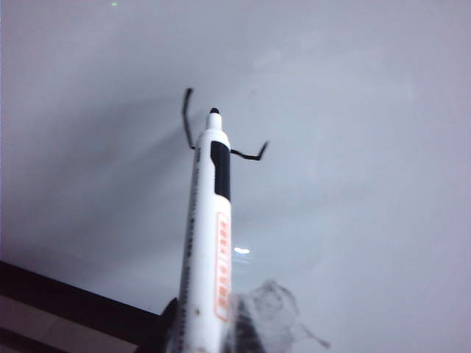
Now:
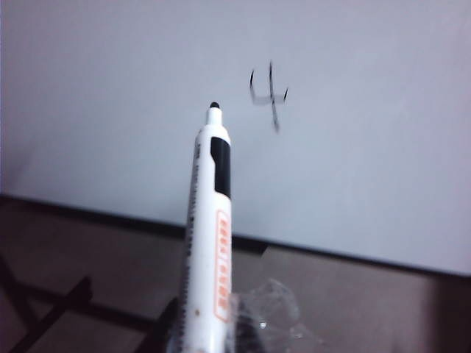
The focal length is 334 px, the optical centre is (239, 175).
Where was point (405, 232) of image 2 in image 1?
out of view
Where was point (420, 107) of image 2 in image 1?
out of view
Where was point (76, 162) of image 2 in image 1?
out of view
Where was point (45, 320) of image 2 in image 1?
out of view
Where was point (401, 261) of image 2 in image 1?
out of view
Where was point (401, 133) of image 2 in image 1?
out of view
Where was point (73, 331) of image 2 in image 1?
out of view
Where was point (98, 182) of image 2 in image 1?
out of view
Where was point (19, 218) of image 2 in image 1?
out of view
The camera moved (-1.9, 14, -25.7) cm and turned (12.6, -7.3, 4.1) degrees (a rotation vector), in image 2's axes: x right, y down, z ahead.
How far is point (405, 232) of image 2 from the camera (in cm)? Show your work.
Same point in image 1: out of view, so can't triangulate
Depth by eye ≈ 48.2 cm
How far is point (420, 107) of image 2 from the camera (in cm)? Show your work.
Same point in image 1: out of view, so can't triangulate
Depth by eye ≈ 39.9 cm
